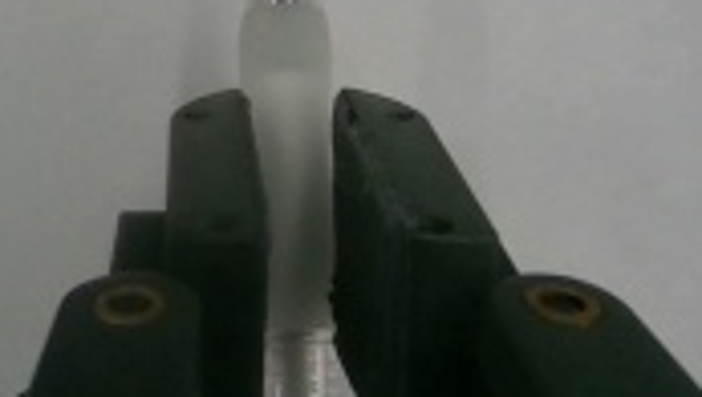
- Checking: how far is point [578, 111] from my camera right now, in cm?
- 16.6 centimetres
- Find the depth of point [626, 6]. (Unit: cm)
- 17.3 centimetres
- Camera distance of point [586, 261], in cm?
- 15.8 centimetres
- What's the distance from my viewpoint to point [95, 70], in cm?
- 16.3 centimetres
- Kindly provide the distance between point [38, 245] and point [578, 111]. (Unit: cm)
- 10.0 centimetres
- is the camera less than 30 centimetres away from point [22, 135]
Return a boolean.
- true
